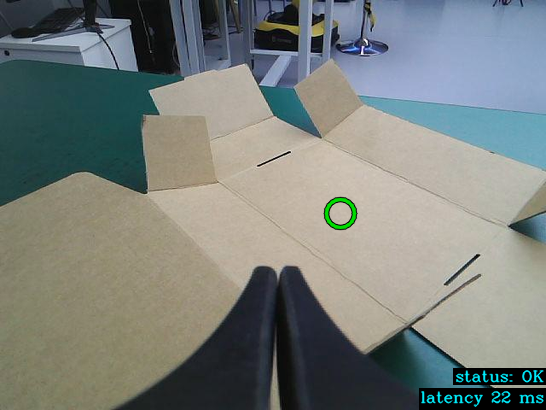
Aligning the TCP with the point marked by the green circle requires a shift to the right.
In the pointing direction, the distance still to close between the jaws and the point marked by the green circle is 331 millimetres.
